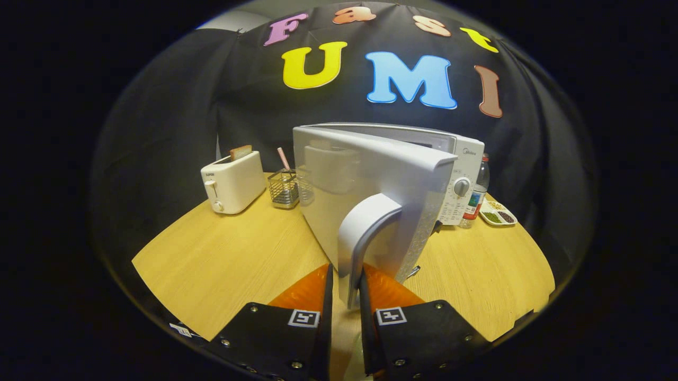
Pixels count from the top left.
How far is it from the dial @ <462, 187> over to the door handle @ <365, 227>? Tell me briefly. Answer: roughly 31.5 cm
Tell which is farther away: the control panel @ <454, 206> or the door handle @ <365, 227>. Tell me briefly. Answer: Looks like the control panel.
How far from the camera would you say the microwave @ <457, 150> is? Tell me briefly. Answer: It's 27.3 cm away.
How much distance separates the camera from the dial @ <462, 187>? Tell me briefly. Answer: The dial @ <462, 187> sits about 30.5 cm away.
